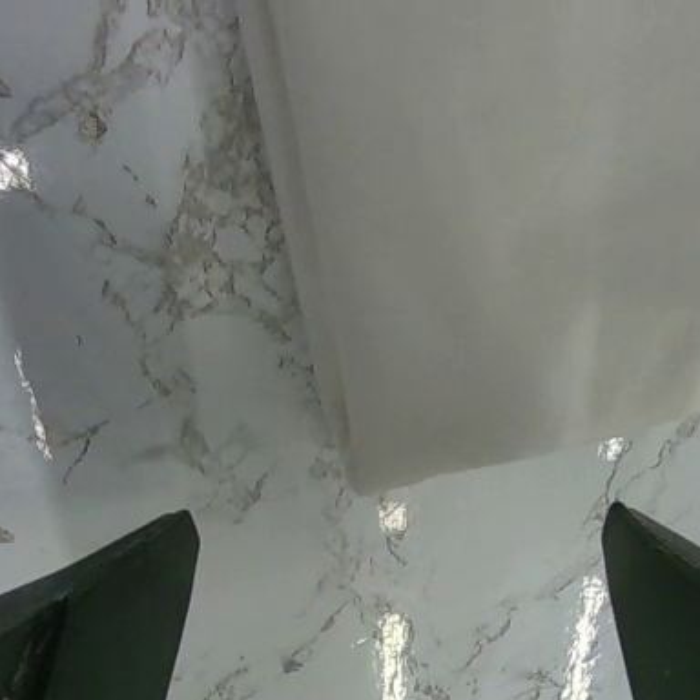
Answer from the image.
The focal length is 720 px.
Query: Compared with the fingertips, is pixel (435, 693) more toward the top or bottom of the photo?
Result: Bottom
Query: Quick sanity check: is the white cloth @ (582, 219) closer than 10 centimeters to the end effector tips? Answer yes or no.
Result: Yes
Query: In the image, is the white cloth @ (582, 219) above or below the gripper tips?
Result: Above
